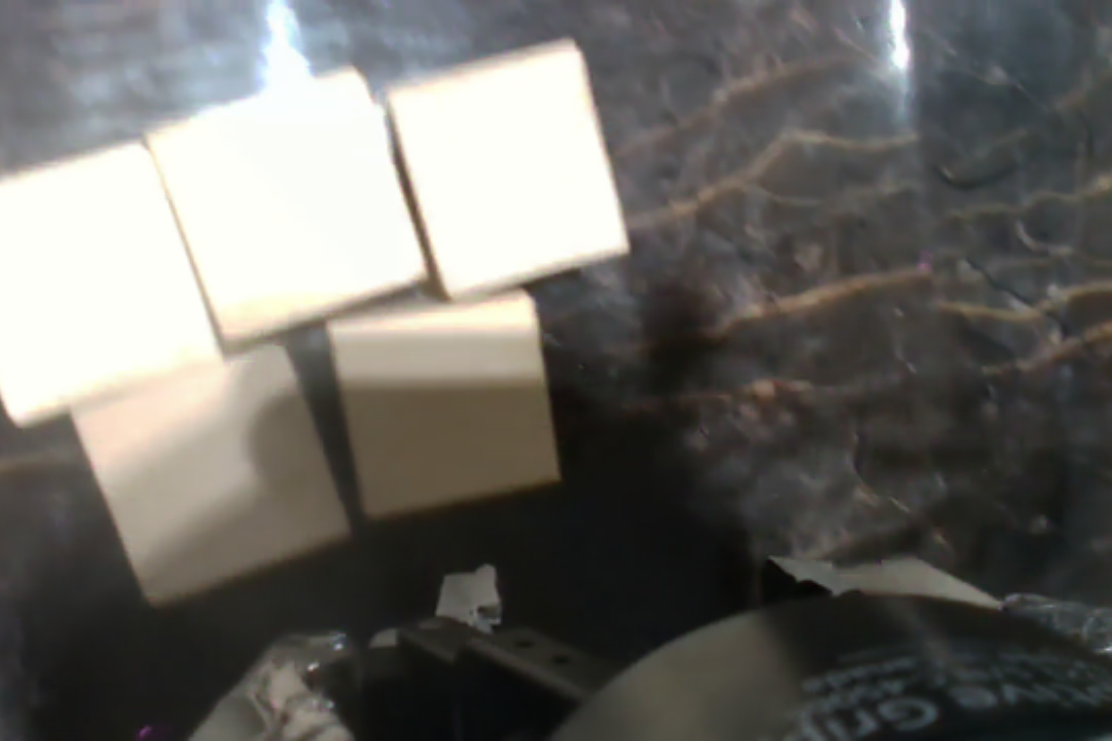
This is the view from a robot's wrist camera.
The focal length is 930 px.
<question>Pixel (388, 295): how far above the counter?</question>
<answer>approximately 4.5 cm</answer>
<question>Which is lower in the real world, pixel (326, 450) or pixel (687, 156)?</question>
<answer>pixel (687, 156)</answer>
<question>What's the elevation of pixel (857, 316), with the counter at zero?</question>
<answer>approximately 0.0 cm</answer>
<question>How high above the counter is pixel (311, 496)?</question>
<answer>approximately 4.9 cm</answer>
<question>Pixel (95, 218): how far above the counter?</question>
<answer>approximately 4.8 cm</answer>
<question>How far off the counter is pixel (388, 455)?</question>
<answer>approximately 4.8 cm</answer>
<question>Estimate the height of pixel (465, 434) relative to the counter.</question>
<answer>approximately 4.8 cm</answer>
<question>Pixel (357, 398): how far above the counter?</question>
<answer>approximately 4.8 cm</answer>
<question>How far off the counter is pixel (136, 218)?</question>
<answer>approximately 4.8 cm</answer>
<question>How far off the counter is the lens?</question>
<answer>approximately 26.9 cm</answer>
